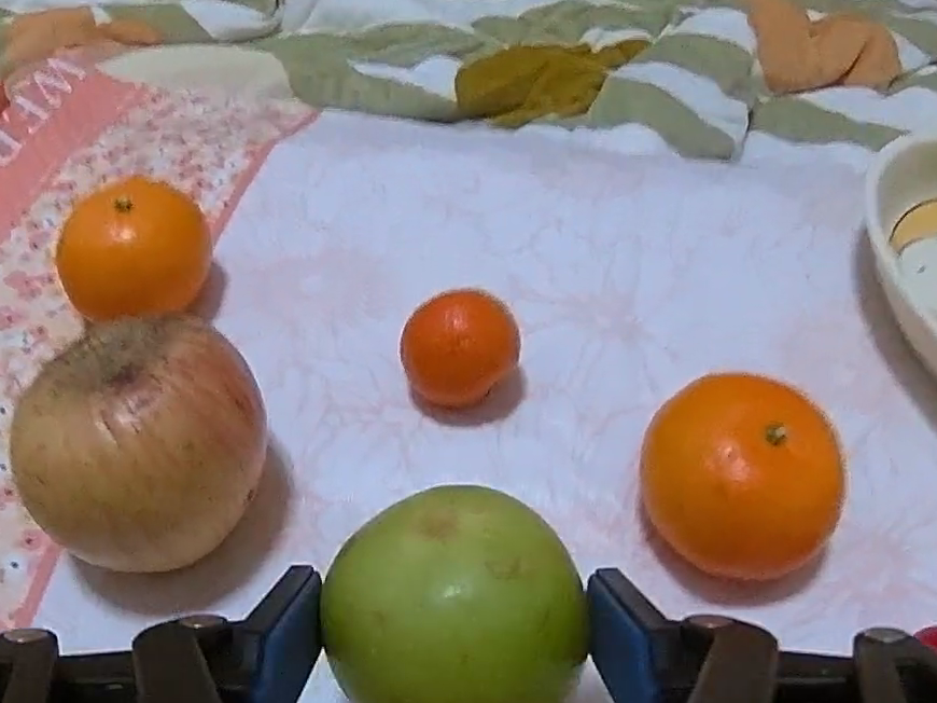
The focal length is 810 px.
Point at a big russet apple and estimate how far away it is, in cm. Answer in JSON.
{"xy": [139, 441], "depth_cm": 18.3}
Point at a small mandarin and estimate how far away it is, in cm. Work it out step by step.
Position in the image: (459, 347)
Edges: (403, 367), (520, 332)
Size in the image = √((520 − 403)² + (367 − 332)²) = 122 px
True size ≈ 3.7 cm
Depth = focal length × true size ÷ size in the image = 810 × 3.7 ÷ 122 = 24.6 cm
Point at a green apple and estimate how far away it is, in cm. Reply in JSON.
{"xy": [453, 614], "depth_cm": 12.0}
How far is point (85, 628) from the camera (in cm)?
21.0
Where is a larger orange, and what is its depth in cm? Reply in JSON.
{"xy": [742, 473], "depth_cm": 19.4}
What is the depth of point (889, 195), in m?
0.30
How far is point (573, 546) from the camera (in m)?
0.23
